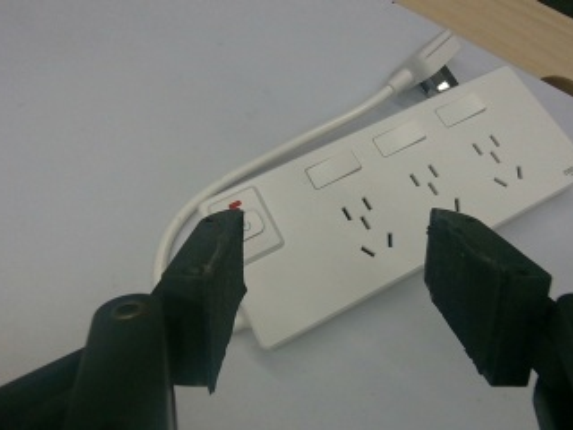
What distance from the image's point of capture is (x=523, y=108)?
0.747 ft

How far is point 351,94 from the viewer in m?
0.263

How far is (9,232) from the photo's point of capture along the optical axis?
9.22 inches

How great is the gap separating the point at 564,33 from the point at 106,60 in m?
0.352

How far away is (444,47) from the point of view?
0.761 feet

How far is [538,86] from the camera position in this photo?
260 millimetres

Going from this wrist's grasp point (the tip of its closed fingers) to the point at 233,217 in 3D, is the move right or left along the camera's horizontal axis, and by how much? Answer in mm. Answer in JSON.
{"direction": "left", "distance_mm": 26}

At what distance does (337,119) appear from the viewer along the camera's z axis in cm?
23.5

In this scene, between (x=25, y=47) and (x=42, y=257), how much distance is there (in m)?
0.158

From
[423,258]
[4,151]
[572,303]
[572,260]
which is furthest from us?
[4,151]

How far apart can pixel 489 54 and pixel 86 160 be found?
0.283 m

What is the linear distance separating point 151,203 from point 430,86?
0.630ft

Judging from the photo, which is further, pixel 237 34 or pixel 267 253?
pixel 237 34

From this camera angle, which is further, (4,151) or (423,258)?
(4,151)

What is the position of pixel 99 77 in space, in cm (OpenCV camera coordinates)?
(-12.8, -9.4, 27.1)

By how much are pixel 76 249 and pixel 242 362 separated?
11.7cm

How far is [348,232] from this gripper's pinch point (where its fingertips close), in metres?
0.096

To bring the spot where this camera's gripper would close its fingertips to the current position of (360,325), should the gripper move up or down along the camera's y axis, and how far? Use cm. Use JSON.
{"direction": "down", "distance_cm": 5.4}

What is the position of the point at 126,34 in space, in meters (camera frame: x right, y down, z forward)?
(-0.115, -0.130, 0.283)

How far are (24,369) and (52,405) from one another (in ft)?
0.620

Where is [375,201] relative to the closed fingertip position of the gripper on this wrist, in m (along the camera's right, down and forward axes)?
(0.036, -0.014, 0.099)

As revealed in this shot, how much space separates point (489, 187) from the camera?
21.2cm

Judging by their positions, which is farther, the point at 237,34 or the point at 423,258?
the point at 237,34

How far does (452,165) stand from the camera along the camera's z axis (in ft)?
0.711

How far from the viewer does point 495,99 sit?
23.0cm

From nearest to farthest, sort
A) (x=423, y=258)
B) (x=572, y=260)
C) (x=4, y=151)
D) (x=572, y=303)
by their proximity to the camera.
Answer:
(x=572, y=303) → (x=423, y=258) → (x=572, y=260) → (x=4, y=151)

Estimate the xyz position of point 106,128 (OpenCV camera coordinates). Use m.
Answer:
(-0.117, -0.057, 0.257)
